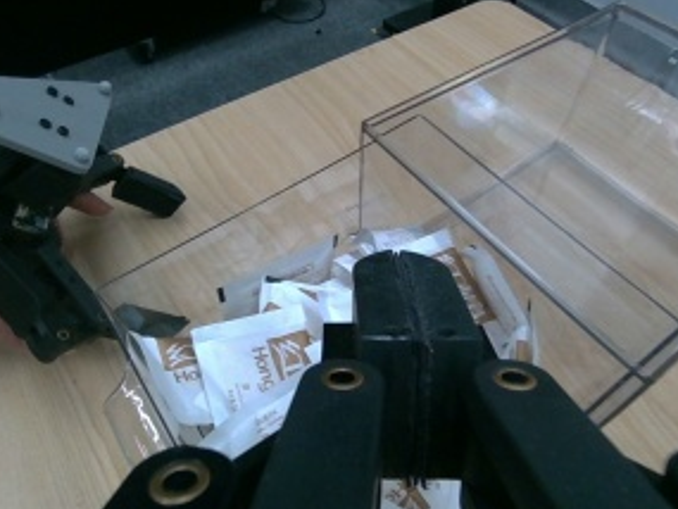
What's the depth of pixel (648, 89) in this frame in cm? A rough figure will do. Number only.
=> 30
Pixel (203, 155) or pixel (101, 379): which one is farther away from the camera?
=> pixel (203, 155)
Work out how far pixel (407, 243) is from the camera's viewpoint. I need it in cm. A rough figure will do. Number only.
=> 26
